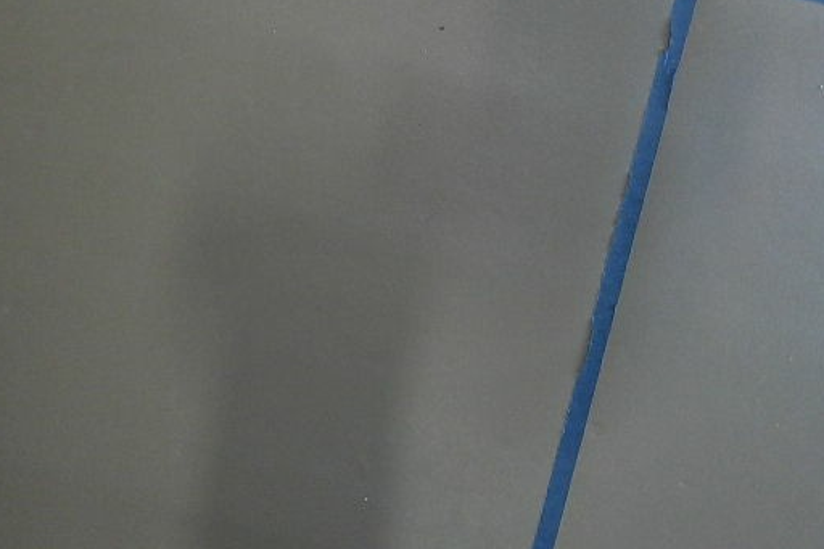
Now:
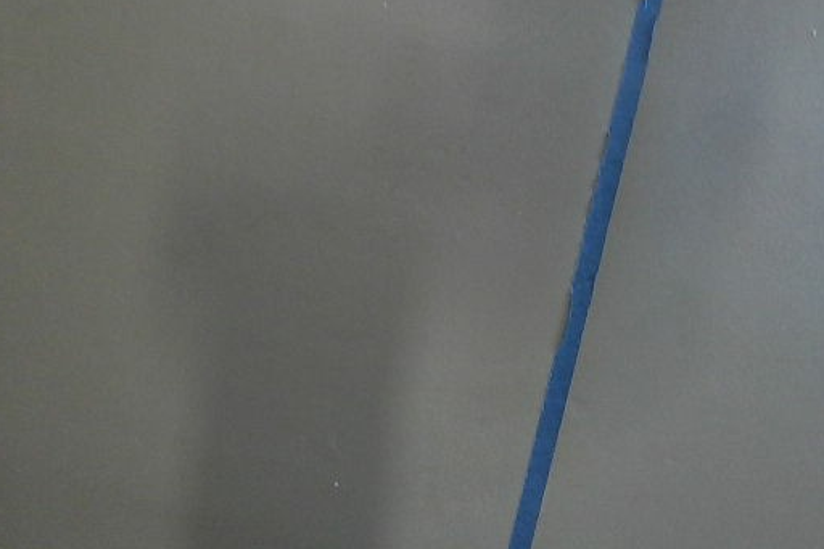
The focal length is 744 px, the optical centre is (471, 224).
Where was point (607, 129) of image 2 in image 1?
[629, 170]
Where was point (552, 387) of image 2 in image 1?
[573, 411]
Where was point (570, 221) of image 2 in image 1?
[593, 255]
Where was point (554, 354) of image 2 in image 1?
[575, 380]
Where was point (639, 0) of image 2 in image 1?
[661, 53]
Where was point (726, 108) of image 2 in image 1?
[739, 154]
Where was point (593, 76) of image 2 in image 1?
[616, 121]
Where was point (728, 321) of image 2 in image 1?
[739, 352]
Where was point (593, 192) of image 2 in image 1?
[614, 228]
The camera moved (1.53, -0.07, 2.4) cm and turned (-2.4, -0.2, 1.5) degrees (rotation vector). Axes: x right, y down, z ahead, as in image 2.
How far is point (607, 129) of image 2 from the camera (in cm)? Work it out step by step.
Same point in image 1: (629, 170)
Lens distortion: small
Without the rotation = (629, 170) rotated by (2.4, 0.2, -1.5) degrees = (630, 134)
Parallax in x = 630 − 607 = 23 px
Pixels from centre = 630 − 471 = 159 px
Depth = (focal length × move right − pixels from centre × move ahead) ÷ parallax = (744 × 1.53 − 159 × 2.4) ÷ 23 = (1138.32 − 381.6) ÷ 23 = 756.72 ÷ 23 = 32.9 cm
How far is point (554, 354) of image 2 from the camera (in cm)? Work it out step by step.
Same point in image 1: (575, 380)
Lens distortion: small
Without the rotation = (575, 380) rotated by (2.4, 0.2, -1.5) degrees = (580, 345)
Parallax in x = 580 − 554 = 26 px
Pixels from centre = 580 − 471 = 109 px
Depth = (focal length × move right − pixels from centre × move ahead) ÷ parallax = (744 × 1.53 − 109 × 2.4) ÷ 26 = (1138.32 − 261.6) ÷ 26 = 876.72 ÷ 26 = 33.7 cm
